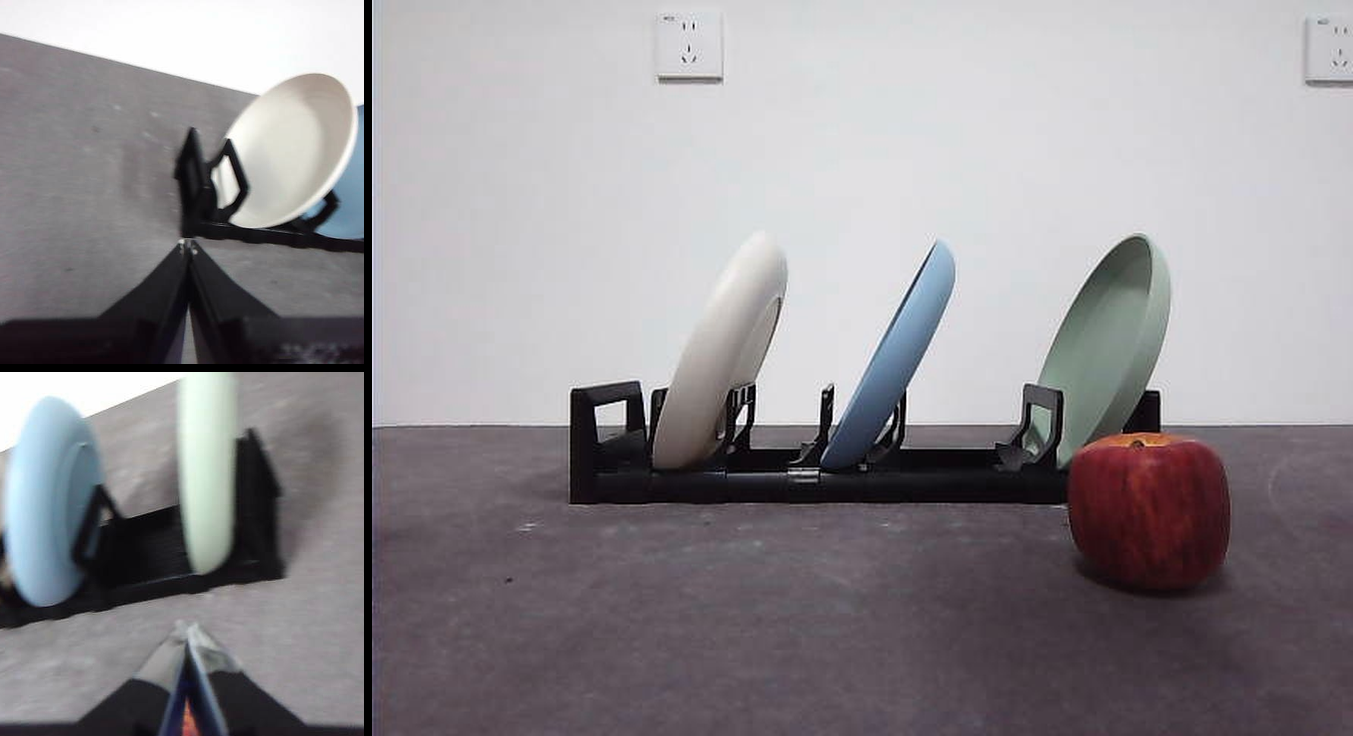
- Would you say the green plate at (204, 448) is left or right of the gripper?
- Right
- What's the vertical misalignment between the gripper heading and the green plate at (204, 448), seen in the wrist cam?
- 3.1 cm up
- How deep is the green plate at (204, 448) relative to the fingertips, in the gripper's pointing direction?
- 16.6 cm
